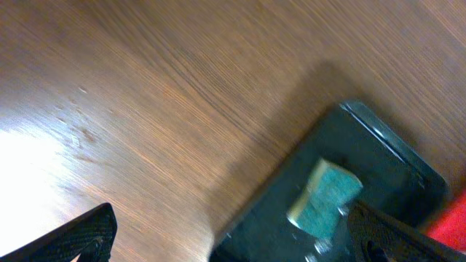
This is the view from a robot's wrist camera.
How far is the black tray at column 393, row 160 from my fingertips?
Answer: Roughly 31.1 centimeters.
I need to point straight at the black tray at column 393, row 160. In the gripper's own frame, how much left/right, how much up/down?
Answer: 21.7 centimeters to the right / 10.3 centimeters down.
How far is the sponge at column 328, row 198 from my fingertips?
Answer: Roughly 24.4 centimeters.
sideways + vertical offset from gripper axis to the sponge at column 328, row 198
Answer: 12.0 centimeters to the right / 13.7 centimeters down.
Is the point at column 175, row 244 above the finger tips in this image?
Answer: No.
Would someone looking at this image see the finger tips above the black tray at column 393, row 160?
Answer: No.
